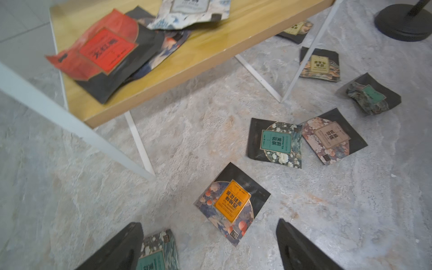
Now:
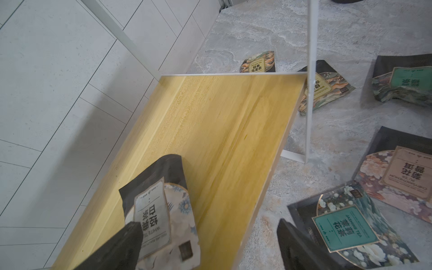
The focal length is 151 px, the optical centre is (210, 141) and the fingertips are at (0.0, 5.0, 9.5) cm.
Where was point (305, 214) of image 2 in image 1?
[260, 126]
